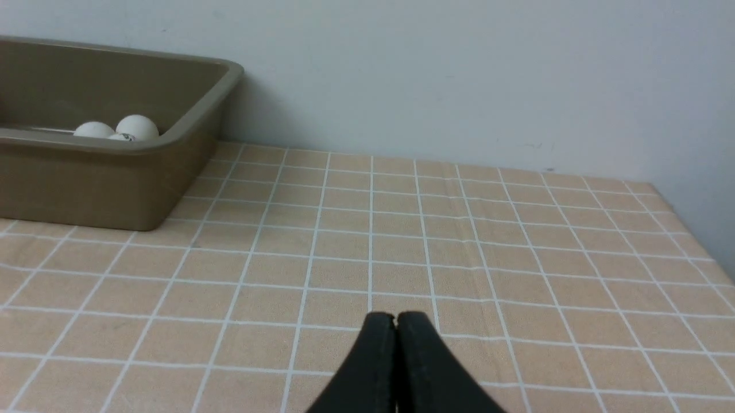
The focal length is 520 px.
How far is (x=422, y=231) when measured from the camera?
1.542 feet

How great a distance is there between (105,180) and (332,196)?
0.198 meters

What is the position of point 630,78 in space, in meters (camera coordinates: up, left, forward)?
(0.144, -0.264, 0.549)

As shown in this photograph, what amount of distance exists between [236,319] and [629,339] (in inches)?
10.88

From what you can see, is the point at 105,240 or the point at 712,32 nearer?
the point at 105,240

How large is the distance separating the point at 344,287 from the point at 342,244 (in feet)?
0.185

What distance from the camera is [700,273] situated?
1.495 ft

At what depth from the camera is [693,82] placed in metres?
0.549

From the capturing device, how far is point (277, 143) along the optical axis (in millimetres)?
599

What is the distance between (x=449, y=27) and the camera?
20.77 inches

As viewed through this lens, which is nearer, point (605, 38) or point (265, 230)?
point (265, 230)

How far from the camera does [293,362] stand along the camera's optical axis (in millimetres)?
325

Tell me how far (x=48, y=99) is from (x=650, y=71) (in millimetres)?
631

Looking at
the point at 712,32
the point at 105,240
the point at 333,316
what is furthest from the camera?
the point at 712,32

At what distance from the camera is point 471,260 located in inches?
17.23

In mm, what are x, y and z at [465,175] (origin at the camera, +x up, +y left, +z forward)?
(44, -96, 575)

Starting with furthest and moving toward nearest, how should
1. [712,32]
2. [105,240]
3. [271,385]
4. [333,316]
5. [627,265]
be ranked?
[712,32] → [627,265] → [105,240] → [333,316] → [271,385]

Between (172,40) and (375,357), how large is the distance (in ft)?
1.773

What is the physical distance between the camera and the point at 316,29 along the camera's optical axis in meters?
0.532

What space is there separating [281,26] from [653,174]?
1.465 ft

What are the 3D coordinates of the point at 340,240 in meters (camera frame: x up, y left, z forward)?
(-0.021, 0.033, 0.445)

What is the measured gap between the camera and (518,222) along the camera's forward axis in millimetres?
499

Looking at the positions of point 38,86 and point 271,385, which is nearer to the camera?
point 271,385
